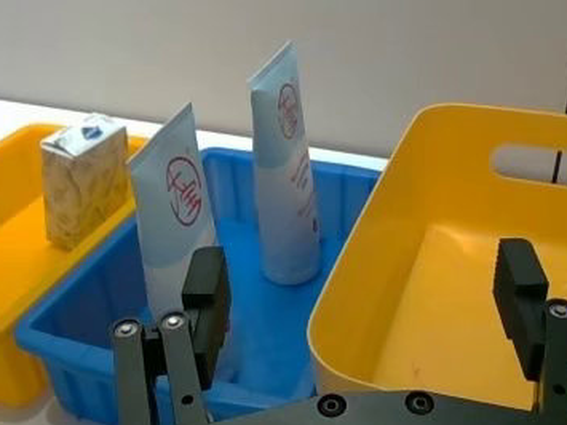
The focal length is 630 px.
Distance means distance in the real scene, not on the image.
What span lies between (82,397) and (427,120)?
0.283 meters

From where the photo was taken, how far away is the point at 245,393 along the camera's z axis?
31.6 centimetres

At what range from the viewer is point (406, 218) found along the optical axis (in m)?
0.442

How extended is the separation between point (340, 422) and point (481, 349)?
304 mm

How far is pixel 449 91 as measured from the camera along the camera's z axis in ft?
1.808

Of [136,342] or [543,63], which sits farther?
[543,63]

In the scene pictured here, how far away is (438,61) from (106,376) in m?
0.376

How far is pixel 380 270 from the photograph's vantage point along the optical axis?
39.3 centimetres

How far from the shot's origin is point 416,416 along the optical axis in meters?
0.115

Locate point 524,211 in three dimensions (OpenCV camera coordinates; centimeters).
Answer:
(17.9, 0.0, 45.2)

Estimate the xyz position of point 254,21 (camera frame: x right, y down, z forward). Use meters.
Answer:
(-0.027, -0.182, 0.596)

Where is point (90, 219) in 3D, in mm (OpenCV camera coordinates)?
(-149, 5, 500)

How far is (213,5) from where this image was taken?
0.606m

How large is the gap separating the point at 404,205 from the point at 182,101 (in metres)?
0.337

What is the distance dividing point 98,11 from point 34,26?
9.1 cm

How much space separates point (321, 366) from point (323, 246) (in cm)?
24.6

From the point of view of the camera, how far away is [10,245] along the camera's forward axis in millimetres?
533

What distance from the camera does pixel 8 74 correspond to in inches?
30.02

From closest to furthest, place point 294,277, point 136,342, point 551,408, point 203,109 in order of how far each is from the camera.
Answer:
point 551,408, point 136,342, point 294,277, point 203,109

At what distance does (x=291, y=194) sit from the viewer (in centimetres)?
42.1

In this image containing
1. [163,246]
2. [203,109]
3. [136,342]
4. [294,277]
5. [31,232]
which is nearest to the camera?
[136,342]

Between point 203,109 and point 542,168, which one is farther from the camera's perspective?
point 203,109
